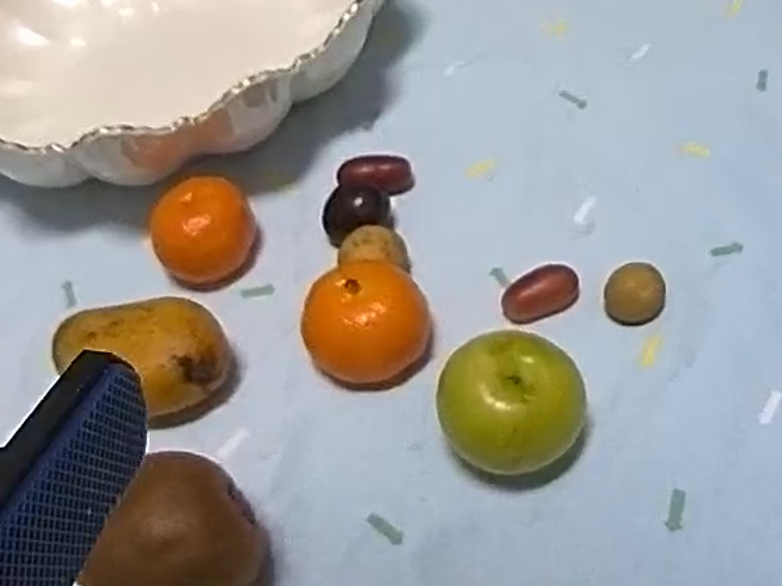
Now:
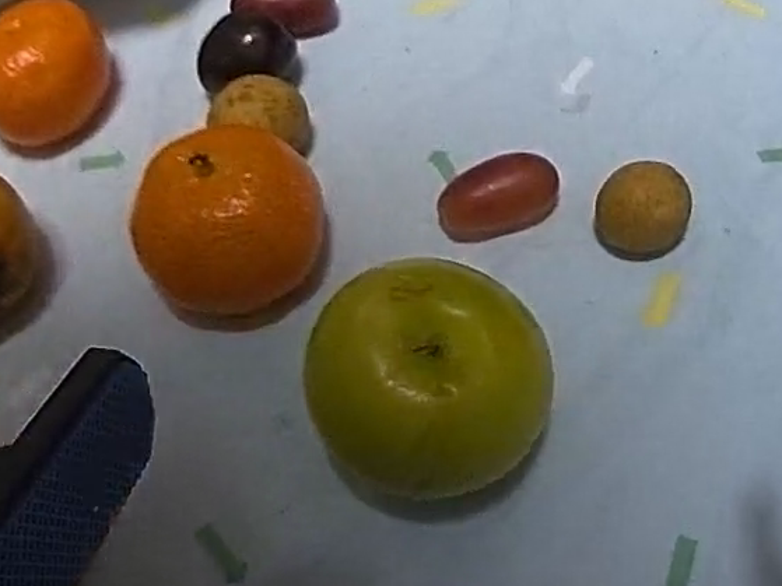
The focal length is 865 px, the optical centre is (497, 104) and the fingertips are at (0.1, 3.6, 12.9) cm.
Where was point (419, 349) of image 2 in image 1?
[507, 379]
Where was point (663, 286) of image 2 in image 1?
[651, 340]
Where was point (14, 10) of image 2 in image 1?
[181, 187]
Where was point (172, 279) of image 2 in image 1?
[336, 361]
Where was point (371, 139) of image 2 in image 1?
[449, 263]
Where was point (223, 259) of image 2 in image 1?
[369, 345]
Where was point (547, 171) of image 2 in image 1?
[570, 275]
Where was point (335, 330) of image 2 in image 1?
[454, 375]
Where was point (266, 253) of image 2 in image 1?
[397, 340]
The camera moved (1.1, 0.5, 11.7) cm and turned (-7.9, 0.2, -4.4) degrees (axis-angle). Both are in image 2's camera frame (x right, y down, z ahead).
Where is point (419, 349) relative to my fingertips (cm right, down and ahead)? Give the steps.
Match in image 1: (507, 379)
Lens distortion: too large to triangulate
Depth by eye ≈ 14.8 cm
Right of the camera = (x - centre x) · depth / focal length = (419 - 497) · 14.8 / 865 = -1.3 cm
Down from the camera = (y - centre y) · depth / focal length = (349 - 104) · 14.8 / 865 = 4.2 cm
Offset = (right, down, depth) - fingertips = (-1.3, 4.2, 14.8) - (0.1, 3.6, 12.9) = (-1.4, 0.6, 1.9) cm
Between the fingers? no
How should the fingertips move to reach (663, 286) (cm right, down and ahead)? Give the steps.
Match in image 1: (651, 340)
Lens distortion: too large to triangulate
Depth by eye ≈ 20.0 cm
Right of the camera ≈ 4.0 cm
Down from the camera ≈ 4.3 cm
Offset = (right, down, depth) - fingertips = (4.0, 4.3, 20.0) - (0.1, 3.6, 12.9) = (3.9, 0.7, 7.1) cm
Between the fingers? no
